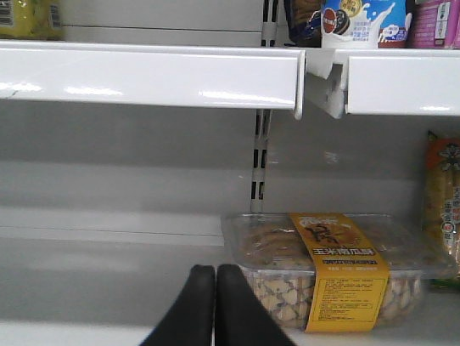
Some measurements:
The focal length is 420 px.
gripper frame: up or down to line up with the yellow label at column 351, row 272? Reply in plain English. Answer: In the gripper's own frame, the vertical direction toward the yellow label at column 351, row 272 is down.
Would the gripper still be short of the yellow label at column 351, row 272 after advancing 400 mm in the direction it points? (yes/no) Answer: no
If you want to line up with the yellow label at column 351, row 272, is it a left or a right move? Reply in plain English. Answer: To line up with the yellow label at column 351, row 272, the gripper must shift right.
